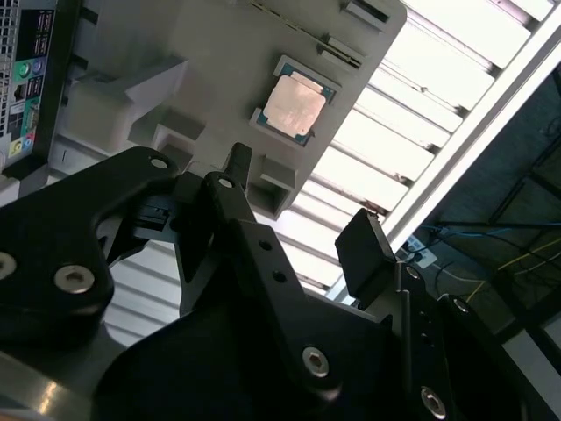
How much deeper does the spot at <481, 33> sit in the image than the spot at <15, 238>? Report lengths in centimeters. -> 21.9
